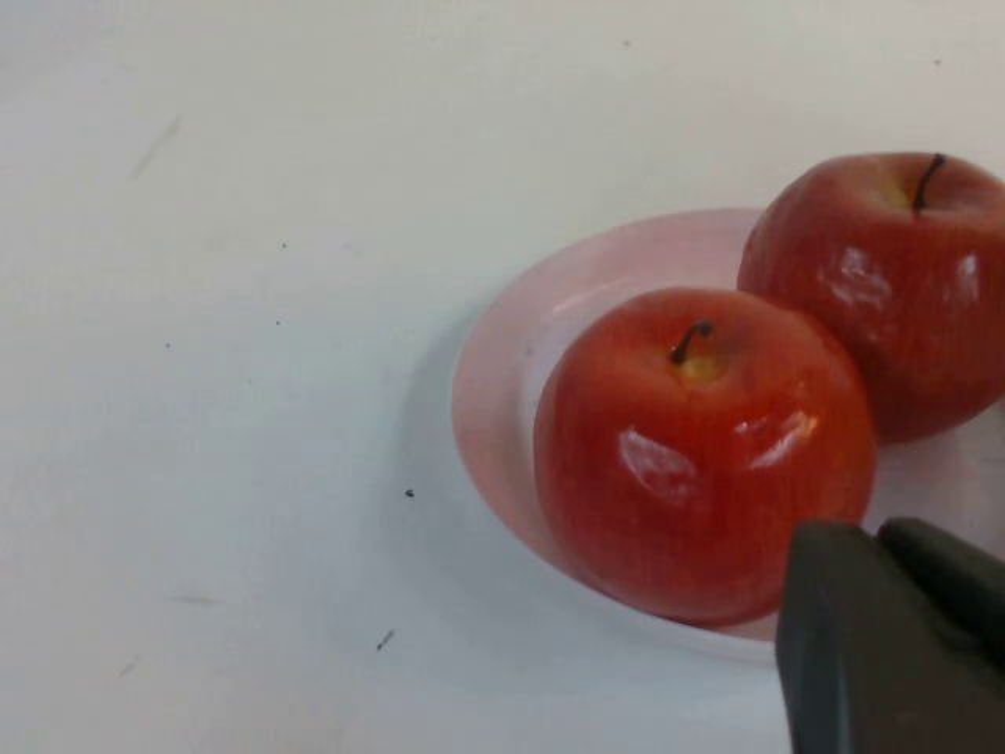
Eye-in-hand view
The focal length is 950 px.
**Is the measured width of the apple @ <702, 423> below 18 centimetres? Write 1 for yes and 0 for no.**
1

**The apple is the destination. Which way should the pink plate @ <939, 479> be pushed: left or right?**
left

